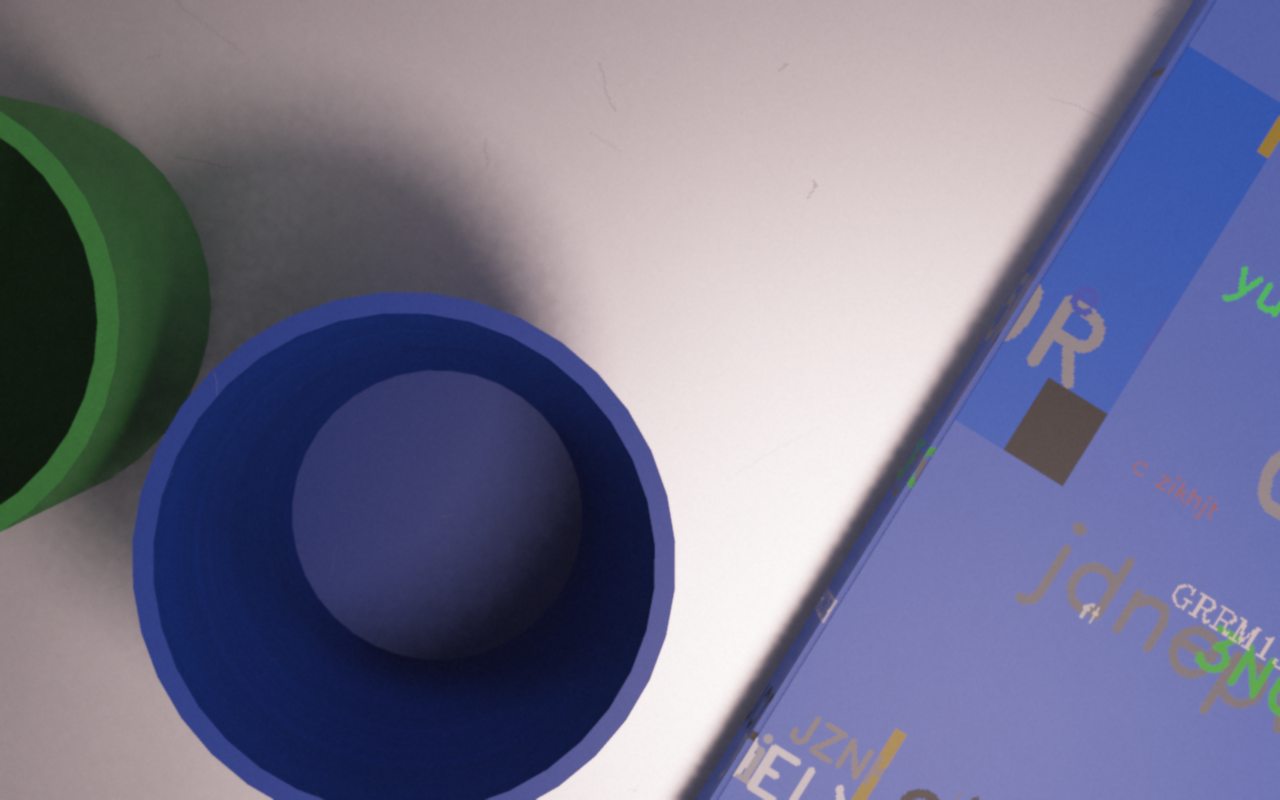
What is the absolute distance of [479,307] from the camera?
488 mm

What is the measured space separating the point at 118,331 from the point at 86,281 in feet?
0.331

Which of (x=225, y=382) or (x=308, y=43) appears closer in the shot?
(x=225, y=382)

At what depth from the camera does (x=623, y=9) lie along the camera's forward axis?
572mm

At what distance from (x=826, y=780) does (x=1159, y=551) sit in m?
0.066

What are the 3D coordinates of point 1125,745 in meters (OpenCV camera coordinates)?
(0.079, 0.056, 0.558)

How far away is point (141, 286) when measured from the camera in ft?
1.626

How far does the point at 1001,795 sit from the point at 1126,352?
0.075 metres

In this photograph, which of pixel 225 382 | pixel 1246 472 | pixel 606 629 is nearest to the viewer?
pixel 225 382

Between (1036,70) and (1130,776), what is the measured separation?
118mm

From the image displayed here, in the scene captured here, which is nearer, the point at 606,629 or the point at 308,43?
the point at 606,629

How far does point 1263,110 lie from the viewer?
0.552 m

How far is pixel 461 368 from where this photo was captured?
0.563 m

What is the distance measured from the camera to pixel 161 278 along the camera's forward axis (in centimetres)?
51.7

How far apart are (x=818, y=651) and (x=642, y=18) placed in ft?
0.360

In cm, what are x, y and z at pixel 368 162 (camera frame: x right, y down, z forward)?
(-4.5, -4.0, 57.3)

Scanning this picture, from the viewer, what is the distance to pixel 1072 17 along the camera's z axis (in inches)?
22.52

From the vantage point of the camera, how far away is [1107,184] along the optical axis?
0.553 meters

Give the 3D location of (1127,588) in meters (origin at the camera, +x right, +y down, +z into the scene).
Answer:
(0.079, 0.031, 0.556)

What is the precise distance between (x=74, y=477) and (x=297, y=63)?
0.110 m

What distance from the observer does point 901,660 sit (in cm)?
55.7

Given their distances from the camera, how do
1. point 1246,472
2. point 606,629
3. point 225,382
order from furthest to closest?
point 1246,472
point 606,629
point 225,382
